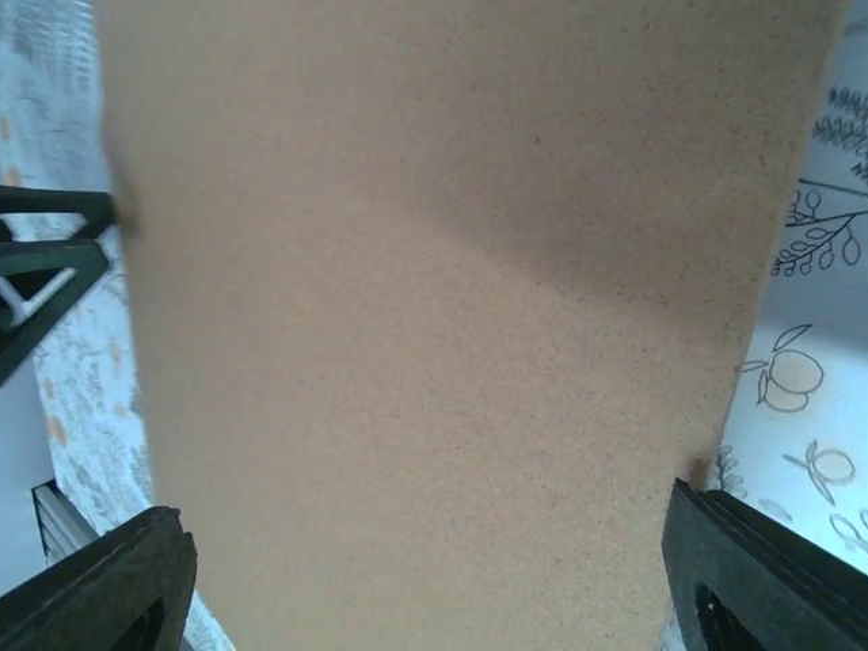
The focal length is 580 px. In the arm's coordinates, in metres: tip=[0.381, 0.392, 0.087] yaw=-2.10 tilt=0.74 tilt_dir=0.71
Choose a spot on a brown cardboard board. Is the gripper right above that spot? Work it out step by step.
Brown cardboard board: at (452, 189)
Going straight down, the gripper lands at: (610, 418)
Offset right in the image ≈ -0.047 m
Offset up in the image ≈ 0.057 m
Image right, in the arm's axes = (cos(yaw), sin(yaw)) = (cos(-2.10), sin(-2.10)) = (-0.505, -0.863)
Image up, in the arm's axes = (-sin(yaw), cos(yaw)) = (0.863, -0.505)
Move = offset right · image right + offset up · image up = -0.047 · (-0.505, -0.863) + 0.057 · (0.863, -0.505) = (0.073, 0.012) m
Goal = tip + move = (0.381, 0.392) + (0.073, 0.012) = (0.454, 0.404) m
Length of the move = √(0.073² + 0.012²) = 0.074 m
Lined up (within 0.02 m)? 0.074 ≥ 0.02, so no
